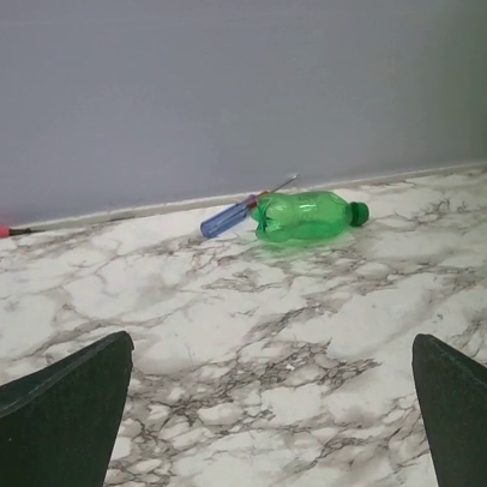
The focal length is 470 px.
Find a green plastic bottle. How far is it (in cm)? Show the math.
Position in the image: (306, 216)
Edges: (309, 192), (311, 240)
Size in pixels = √((311 - 309)² + (240 - 192)²) = 48 px
Actual size ≈ 6.1 cm
Depth = focal length × actual size / size in pixels = 470 × 6.1 / 48 = 59.7 cm
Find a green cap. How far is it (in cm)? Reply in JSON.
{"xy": [359, 208], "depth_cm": 63.6}
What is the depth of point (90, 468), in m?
0.119
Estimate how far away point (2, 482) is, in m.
0.084
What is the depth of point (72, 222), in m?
0.642
